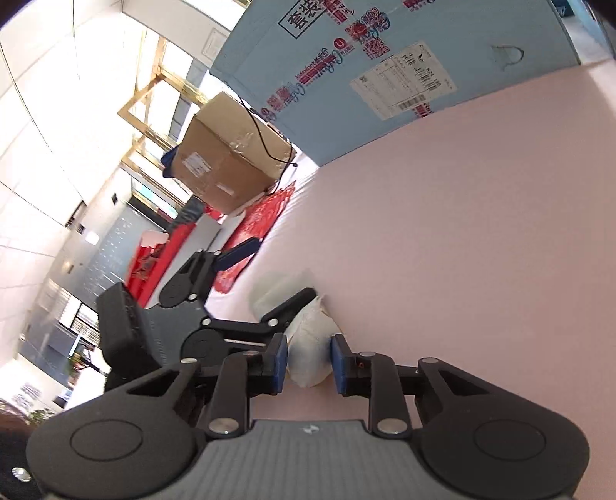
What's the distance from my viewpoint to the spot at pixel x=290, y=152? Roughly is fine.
736 millimetres
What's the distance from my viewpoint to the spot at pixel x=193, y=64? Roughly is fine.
2386 millimetres
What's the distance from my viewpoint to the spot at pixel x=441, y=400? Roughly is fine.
63 millimetres
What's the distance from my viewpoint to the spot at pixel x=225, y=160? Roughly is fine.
701 millimetres
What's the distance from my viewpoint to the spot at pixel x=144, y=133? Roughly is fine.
2637 millimetres
